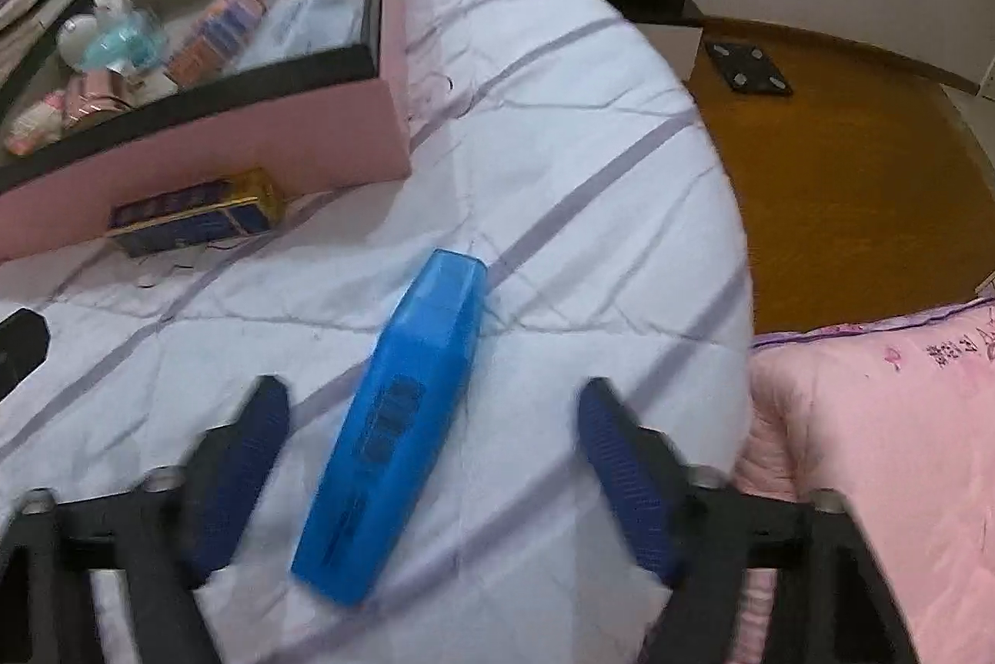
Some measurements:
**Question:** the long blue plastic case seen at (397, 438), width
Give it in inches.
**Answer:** Looks like 1.0 inches.

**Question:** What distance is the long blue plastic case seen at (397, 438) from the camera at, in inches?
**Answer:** Its depth is about 4.5 inches.

